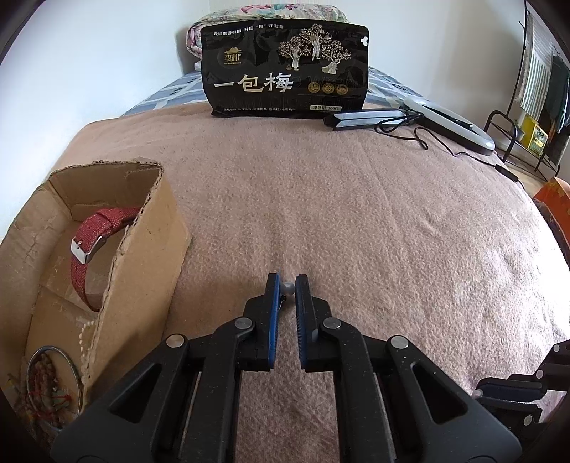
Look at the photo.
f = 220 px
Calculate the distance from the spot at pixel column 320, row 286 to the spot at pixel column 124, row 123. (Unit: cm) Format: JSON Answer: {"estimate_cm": 45}
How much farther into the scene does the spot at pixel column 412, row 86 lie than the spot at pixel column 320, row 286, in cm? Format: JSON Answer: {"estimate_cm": 103}
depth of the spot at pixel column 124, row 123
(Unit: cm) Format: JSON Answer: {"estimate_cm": 31}
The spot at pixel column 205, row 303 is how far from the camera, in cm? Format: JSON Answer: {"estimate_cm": 12}
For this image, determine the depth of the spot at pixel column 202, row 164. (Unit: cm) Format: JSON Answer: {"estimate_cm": 21}
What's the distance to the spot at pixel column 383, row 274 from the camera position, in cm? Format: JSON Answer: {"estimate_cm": 14}
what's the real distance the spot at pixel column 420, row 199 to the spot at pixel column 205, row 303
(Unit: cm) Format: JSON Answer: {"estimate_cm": 21}
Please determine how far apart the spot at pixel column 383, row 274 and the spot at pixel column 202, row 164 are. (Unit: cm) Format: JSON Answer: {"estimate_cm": 20}
